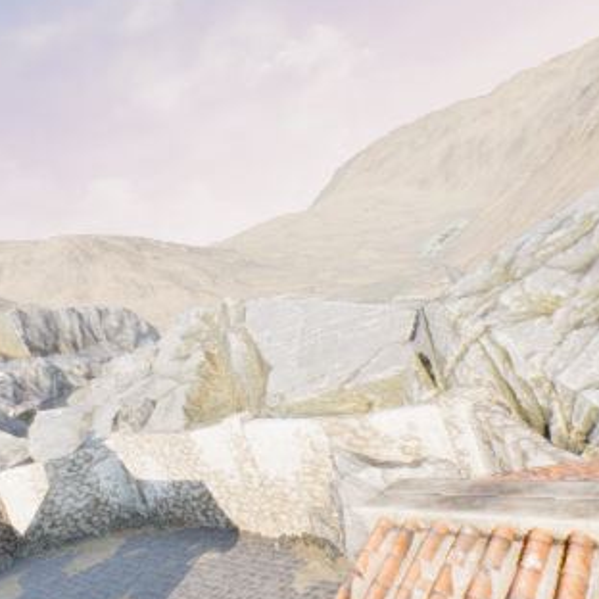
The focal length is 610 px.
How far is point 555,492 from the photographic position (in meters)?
3.51

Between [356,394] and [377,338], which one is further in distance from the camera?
[377,338]

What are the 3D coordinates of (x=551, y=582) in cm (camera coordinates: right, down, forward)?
(114, 133, 303)

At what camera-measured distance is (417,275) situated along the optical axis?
3014 inches

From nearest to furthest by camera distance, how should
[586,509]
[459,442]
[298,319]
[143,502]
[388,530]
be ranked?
[586,509] < [388,530] < [459,442] < [143,502] < [298,319]

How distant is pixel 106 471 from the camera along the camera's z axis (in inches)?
806

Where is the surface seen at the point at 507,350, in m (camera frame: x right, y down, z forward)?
(3.56, 0.98, 11.78)

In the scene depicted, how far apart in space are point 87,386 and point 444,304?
2933cm

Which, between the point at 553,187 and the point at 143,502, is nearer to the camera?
the point at 143,502

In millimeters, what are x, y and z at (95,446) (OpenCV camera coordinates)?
(-7247, 5244, 20455)

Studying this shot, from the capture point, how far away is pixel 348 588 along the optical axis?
11.6 feet

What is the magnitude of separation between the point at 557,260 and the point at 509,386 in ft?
11.2

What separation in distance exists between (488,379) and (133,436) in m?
11.9

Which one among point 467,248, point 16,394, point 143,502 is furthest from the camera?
point 467,248

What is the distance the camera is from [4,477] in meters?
20.8

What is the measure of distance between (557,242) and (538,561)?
12.3 m

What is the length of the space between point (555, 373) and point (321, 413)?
775 cm

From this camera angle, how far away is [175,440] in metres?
17.9

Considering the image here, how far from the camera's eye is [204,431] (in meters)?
16.7

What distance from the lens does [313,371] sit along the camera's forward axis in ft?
61.7

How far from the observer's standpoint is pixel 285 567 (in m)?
13.8

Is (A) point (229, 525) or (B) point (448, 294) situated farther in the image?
(A) point (229, 525)

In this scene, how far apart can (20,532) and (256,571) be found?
1192 centimetres
